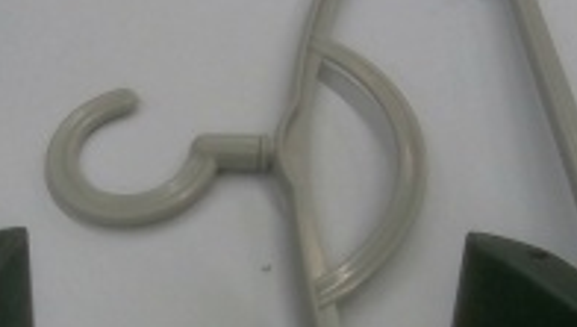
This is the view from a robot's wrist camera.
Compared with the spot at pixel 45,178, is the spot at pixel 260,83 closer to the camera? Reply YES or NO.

NO

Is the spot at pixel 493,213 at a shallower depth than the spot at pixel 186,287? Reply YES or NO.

NO

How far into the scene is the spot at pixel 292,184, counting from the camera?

The camera is 23.0 cm from the spot at pixel 292,184.

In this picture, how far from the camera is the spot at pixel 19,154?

I'd say 23.2 cm.

